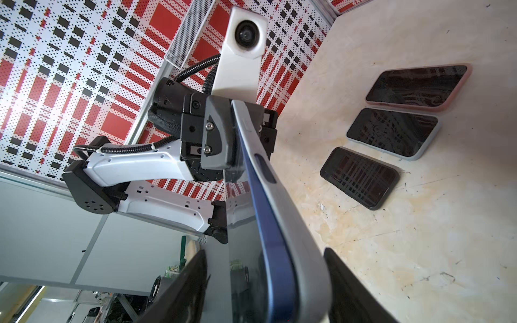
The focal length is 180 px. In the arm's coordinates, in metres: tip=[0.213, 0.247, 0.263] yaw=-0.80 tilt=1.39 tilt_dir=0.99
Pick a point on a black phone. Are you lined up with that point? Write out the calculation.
Black phone: pixel (367, 179)
Where the gripper would land, going straight down: (429, 315)
Offset right in the picture ≈ 0.013 m, after correcting for the viewing angle (in raw pixels, the point is left of the landing spot)
Offset up in the picture ≈ 0.177 m
Picture right, in the arm's axes = (cos(yaw), sin(yaw)) = (cos(-0.80), sin(-0.80)) = (0.697, -0.717)
Picture up, in the arm's axes = (-sin(yaw), cos(yaw)) = (0.717, 0.697)
Move = offset right · picture right + offset up · picture up = 0.013 · (0.697, -0.717) + 0.177 · (0.717, 0.697) = (0.136, 0.114) m
Target = tip + move = (0.213, 0.247) + (0.136, 0.114) = (0.349, 0.361) m
Distance to move = √(0.136² + 0.114²) = 0.177 m
Lined up (within 0.02 m)? 0.177 ≥ 0.02, so no
